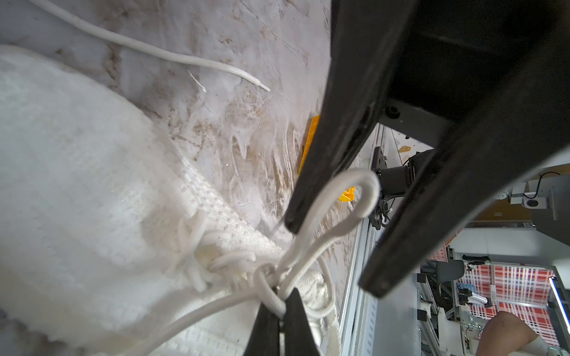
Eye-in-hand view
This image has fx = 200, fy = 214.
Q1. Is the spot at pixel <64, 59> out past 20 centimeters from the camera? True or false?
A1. False

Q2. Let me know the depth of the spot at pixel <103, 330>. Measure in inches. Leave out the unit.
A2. 2.9

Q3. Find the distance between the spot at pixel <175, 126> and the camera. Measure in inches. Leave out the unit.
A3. 5.5

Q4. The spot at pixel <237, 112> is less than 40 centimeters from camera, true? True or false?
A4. True

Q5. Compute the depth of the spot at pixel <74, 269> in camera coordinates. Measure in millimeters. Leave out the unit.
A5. 72

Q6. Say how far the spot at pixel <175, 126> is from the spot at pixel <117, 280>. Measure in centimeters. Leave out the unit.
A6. 9.6

